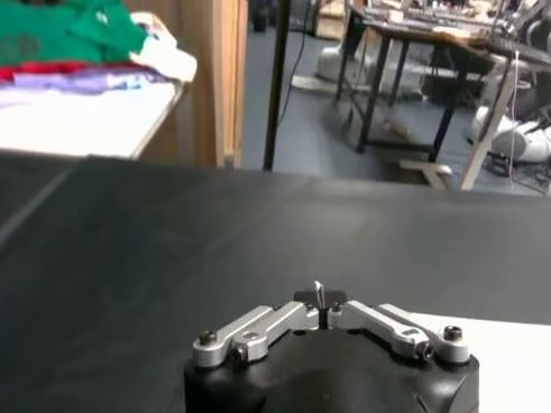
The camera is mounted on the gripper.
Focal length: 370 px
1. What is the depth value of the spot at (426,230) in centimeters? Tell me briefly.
Roughly 36.5 cm.
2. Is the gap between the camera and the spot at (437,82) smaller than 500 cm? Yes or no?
yes
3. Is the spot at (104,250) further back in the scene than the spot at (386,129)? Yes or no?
no
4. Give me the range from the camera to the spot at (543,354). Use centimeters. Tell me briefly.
25.3 cm, roughly.
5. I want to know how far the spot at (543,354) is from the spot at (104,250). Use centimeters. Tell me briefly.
Estimated: 34.3 cm.
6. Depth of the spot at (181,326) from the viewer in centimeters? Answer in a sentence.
It's 25.2 cm away.
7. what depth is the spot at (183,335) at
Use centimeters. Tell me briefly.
Somewhere near 24.7 cm.
